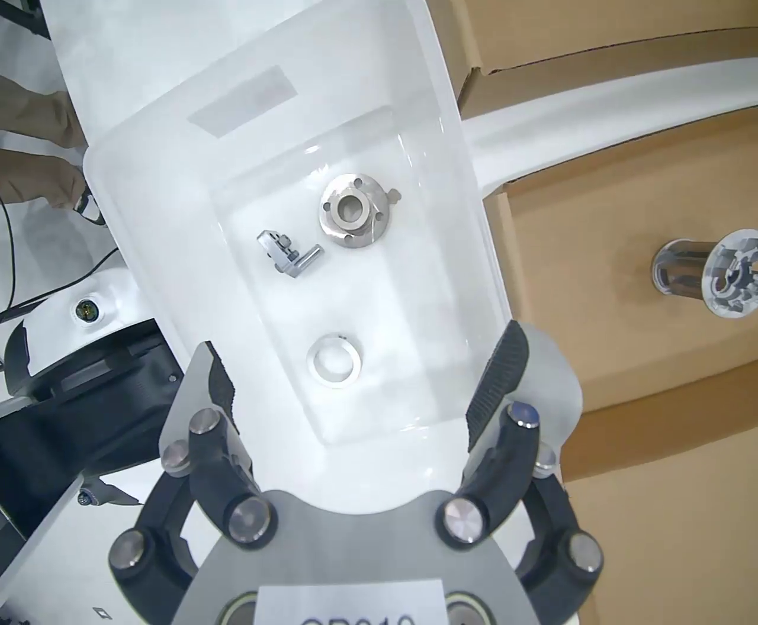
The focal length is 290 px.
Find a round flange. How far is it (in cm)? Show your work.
Location: (353, 213)
Edge pixels: (354, 174), (354, 248)
Size in pixels = 248 - 174 = 74 px
Actual size ≈ 6.1 cm
Distance from the camera = focal length * actual size / size in pixels = 290 * 6.1 / 74 = 23.9 cm
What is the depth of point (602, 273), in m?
0.231
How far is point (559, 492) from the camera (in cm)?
7.5
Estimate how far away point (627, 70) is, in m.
0.190
